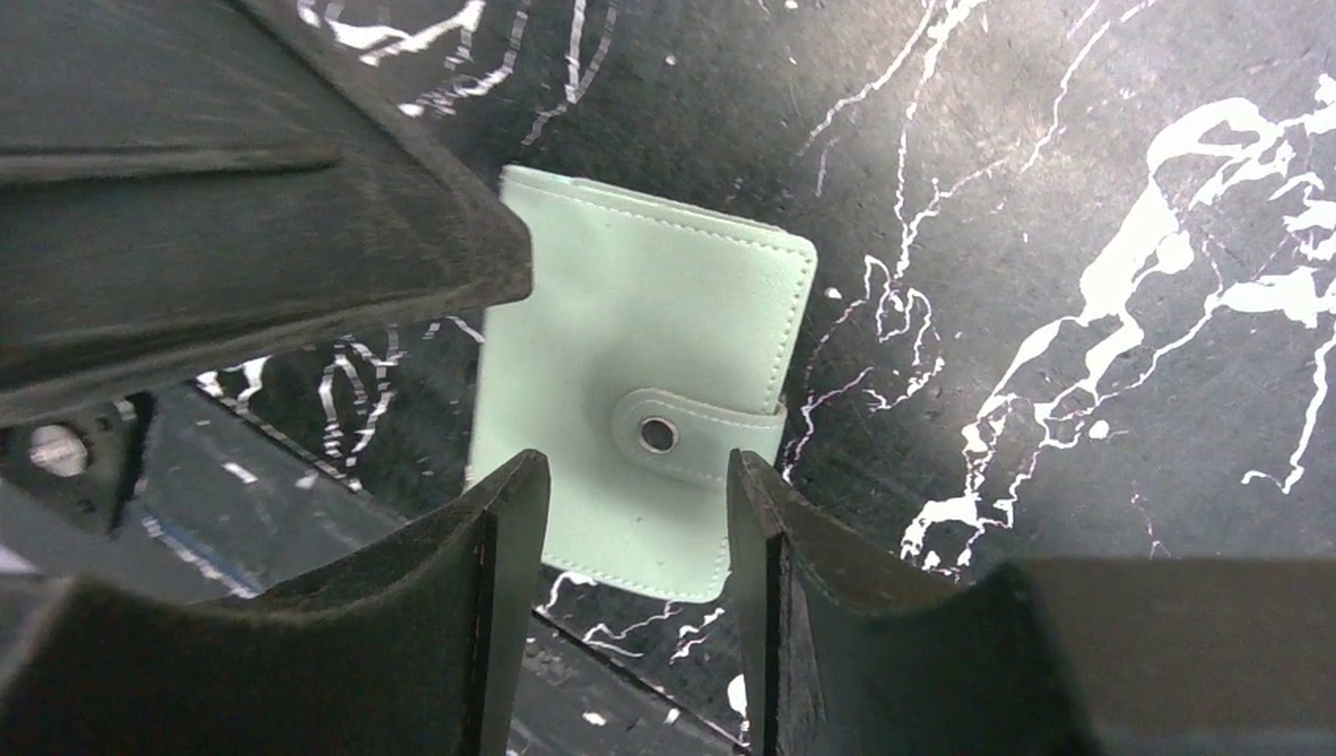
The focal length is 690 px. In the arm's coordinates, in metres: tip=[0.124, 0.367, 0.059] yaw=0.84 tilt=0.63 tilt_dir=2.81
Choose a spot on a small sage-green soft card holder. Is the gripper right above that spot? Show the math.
Small sage-green soft card holder: pixel (632, 366)
Where the gripper would land: (661, 430)
Offset right in the image ≈ -0.008 m
Offset up in the image ≈ 0.016 m
Image right, in the arm's axes = (cos(yaw), sin(yaw)) = (cos(0.84), sin(0.84)) = (0.667, 0.745)
Image up, in the arm's axes = (-sin(yaw), cos(yaw)) = (-0.745, 0.667)
Move = offset right × image right + offset up × image up = -0.008 × (0.667, 0.745) + 0.016 × (-0.745, 0.667) = (-0.017, 0.005) m
Goal = tip + move = (0.124, 0.367) + (-0.017, 0.005) = (0.107, 0.372) m
Length of the move = √((-0.017)² + 0.005²) = 0.018 m
Lined up (within 0.02 m)? 0.018 < 0.02, so yes
